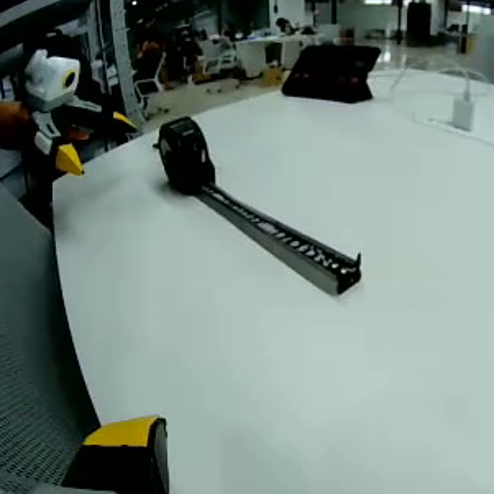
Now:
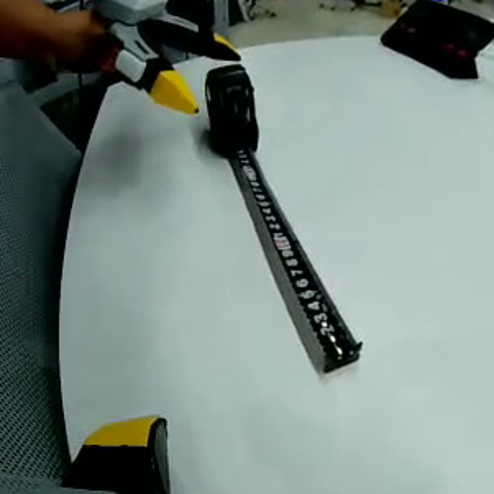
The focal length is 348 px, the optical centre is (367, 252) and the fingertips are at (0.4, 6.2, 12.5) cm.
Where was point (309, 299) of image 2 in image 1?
[306, 250]
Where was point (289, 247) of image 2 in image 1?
[273, 227]
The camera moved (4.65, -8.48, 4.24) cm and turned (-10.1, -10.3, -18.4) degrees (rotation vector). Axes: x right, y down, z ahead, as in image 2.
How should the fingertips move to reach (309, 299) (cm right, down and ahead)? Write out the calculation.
In image 1: (306, 250)
Lens distortion: small
With the camera's turn undone = (306, 250) rotated by (10.1, 10.3, 18.4) degrees = (381, 180)
Disparity in y = 180 - 299 = -119 px
Pixels from centre = 180 - 252 = -72 px
Depth = (focal length · move down - pixels from centre · move ahead) / disparity = (348 · (-8.48) - (-72) · 4.24) / (-119) = (-2951.04 - (-305.28)) / (-119) = -2645.76 / (-119) = 22.2 cm
Right of the camera = (x - centre x) · depth / focal length = (309 - 367) · 22.2 / 348 = -3.7 cm
Down from the camera = (y - centre y) · depth / focal length = (299 - 252) · 22.2 / 348 = 3.0 cm
From the fingertips = (right, down, depth) - fingertips = (-3.7, 3.0, 22.2) - (0.4, 6.2, 12.5) = (-4.1, -3.2, 9.7) cm
Would closing now pinch that exact spot? no
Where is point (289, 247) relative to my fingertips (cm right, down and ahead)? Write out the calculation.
In image 1: (273, 227)
Lens distortion: small
With the camera's turn undone = (273, 227) rotated by (10.1, 10.3, 18.4) degrees = (357, 147)
Disparity in y = 147 - 247 = -100 px
Pixels from centre = 147 - 252 = -105 px
Depth = (focal length · move down - pixels from centre · move ahead) / disparity = (348 · (-8.48) - (-105) · 4.24) / (-100) = (-2951.04 - (-445.2)) / (-100) = -2505.84 / (-100) = 25.1 cm
Right of the camera = (x - centre x) · depth / focal length = (289 - 367) · 25.1 / 348 = -5.6 cm
Down from the camera = (y - centre y) · depth / focal length = (247 - 252) · 25.1 / 348 = -0.4 cm
From the fingertips = (right, down, depth) - fingertips = (-5.6, -0.4, 25.1) - (0.4, 6.2, 12.5) = (-6.0, -6.6, 12.6) cm
Would closing now pinch that exact spot? no
